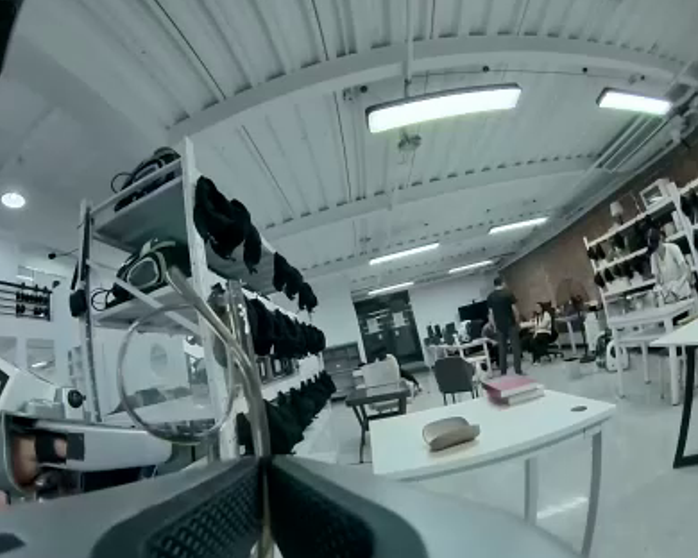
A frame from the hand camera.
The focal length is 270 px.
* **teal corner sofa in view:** nope
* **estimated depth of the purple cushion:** can't see any purple cushion
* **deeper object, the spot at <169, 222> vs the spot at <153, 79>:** the spot at <153, 79>
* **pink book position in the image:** <510, 385>
